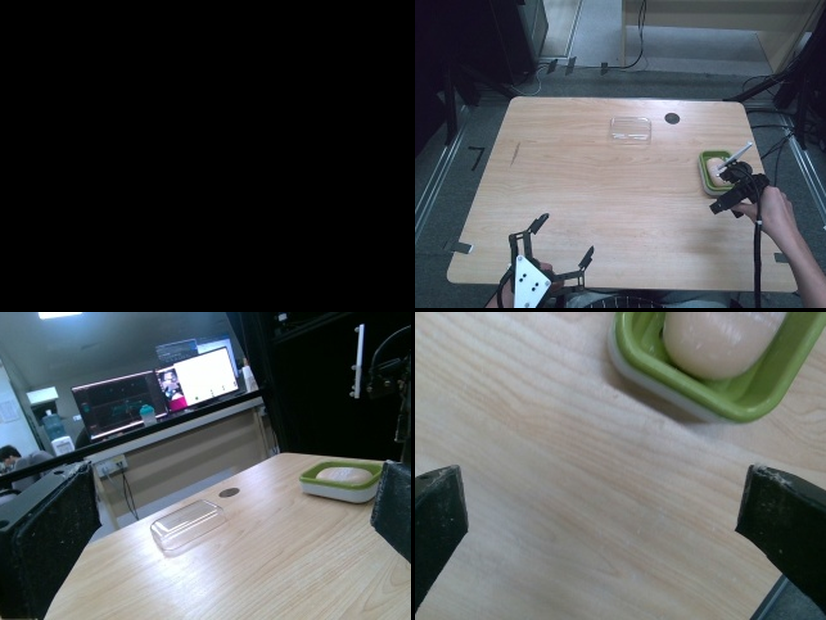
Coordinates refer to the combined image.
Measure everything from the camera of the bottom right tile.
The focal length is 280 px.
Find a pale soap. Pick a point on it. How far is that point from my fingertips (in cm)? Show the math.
Where the fingertips would meet: at (608, 487), depth ≈ 11.2 cm
Pale soap: at (715, 338), depth ≈ 13.3 cm
Forward = object depth − fingertip depth = 13.3 − 11.2 = 2.1 cm
Right of the fingertips ≈ 5.4 cm
Down from the fingertips ≈ -7.0 cm
Straight-line distance = √(forward² + right² + down²) = √(2.1² + 5.4² + (-7.0)²) = 9.1 cm
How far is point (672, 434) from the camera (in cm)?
17.2
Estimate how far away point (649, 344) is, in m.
0.16
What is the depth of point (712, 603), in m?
0.19
